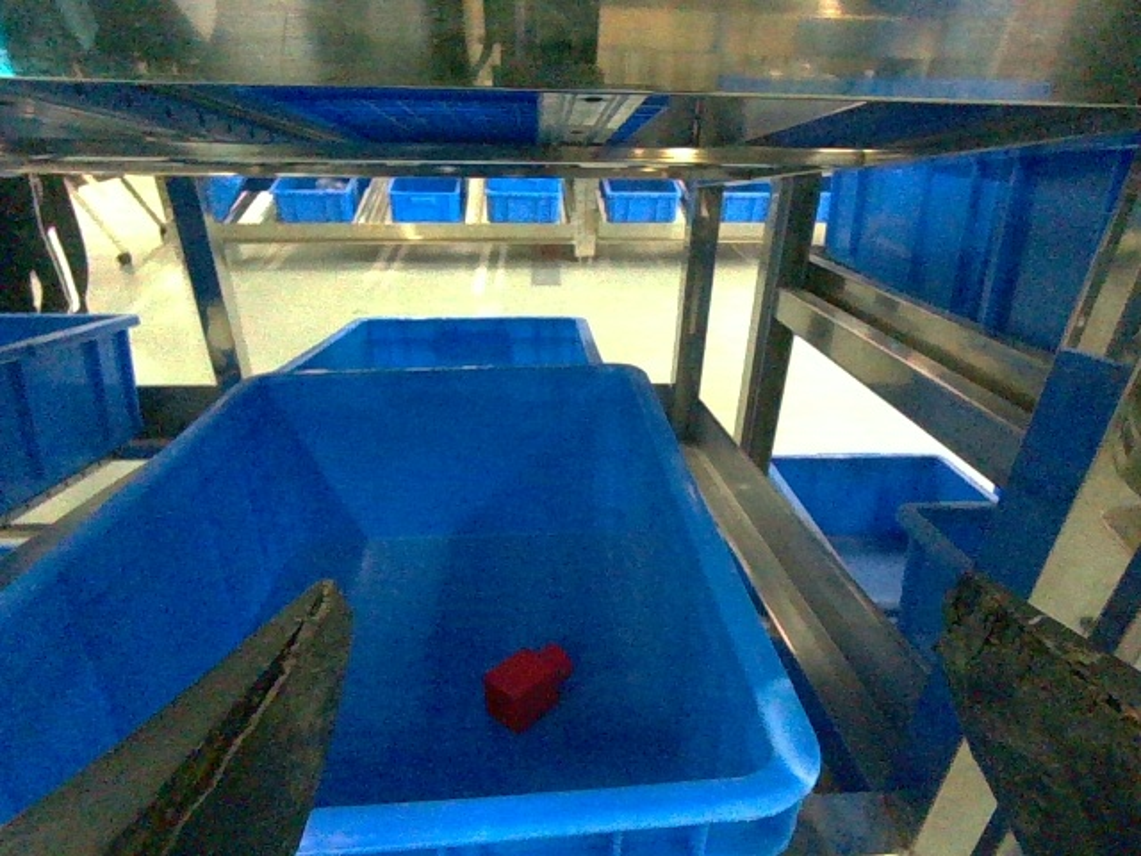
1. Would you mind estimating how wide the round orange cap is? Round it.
I don't see the round orange cap anywhere in the frame.
2. Where in the image do you see a blue box, and how far from the camera (in inches)?
(180, 571), 18 inches
